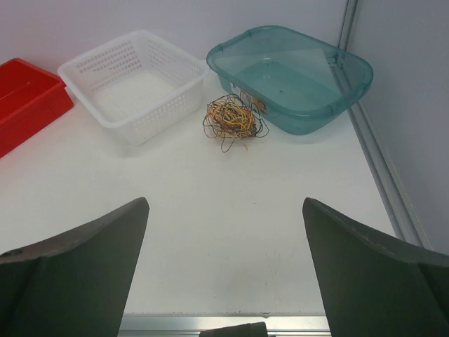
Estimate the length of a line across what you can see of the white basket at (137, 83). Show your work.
Actual size ≈ 26.6 cm
Edge pixels: (89, 111), (185, 51)
Apparent size = √((185 - 89)² + (111 - 51)²) = 113 px
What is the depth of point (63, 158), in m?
0.649
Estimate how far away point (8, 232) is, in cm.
53.0
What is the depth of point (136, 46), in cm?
78.7
